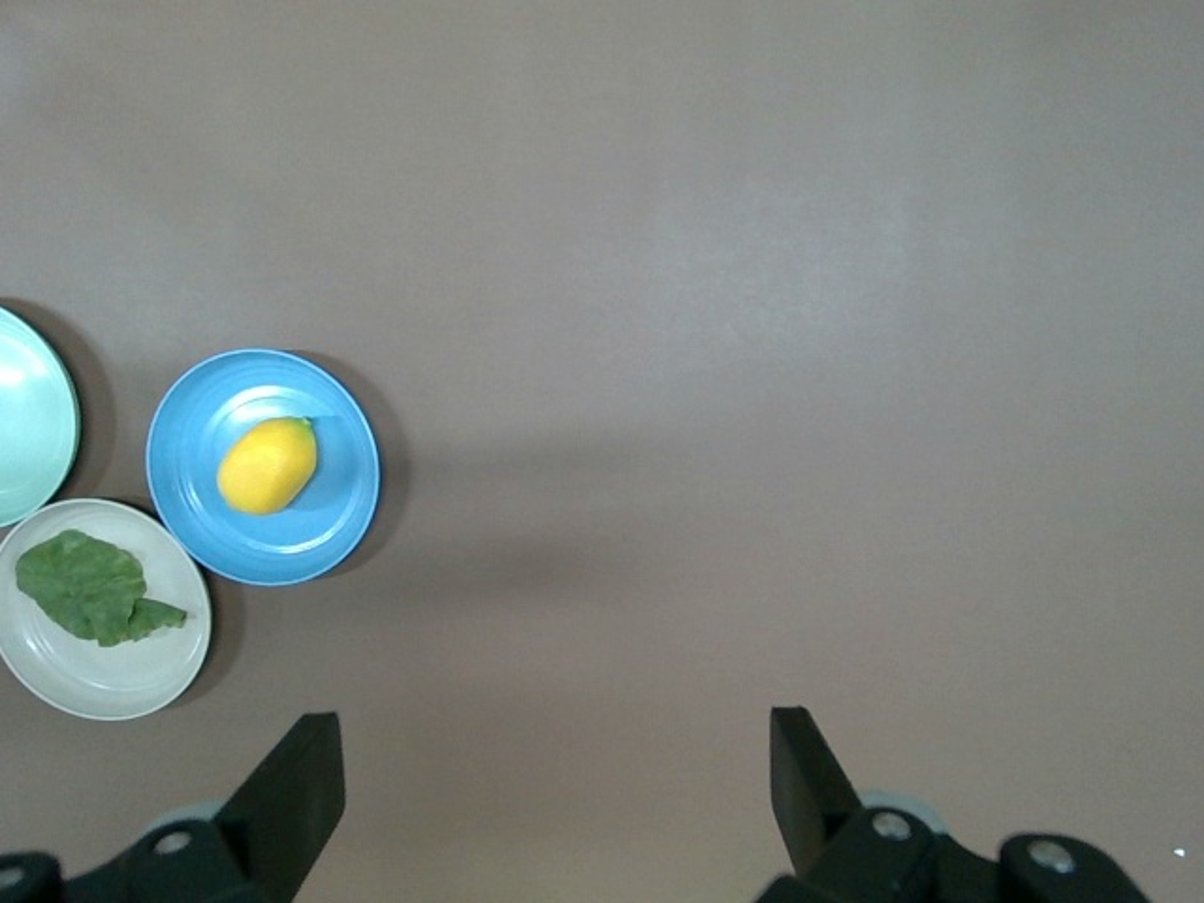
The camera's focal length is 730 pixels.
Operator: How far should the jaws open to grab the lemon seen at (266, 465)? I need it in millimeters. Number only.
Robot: 58
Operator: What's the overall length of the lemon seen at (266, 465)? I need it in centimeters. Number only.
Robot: 8.7
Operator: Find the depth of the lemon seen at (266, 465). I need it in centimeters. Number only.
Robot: 55.7
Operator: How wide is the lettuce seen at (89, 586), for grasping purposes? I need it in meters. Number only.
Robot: 0.118
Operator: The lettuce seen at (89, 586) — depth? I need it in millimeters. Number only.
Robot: 628
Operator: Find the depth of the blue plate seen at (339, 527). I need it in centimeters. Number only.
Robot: 61.3
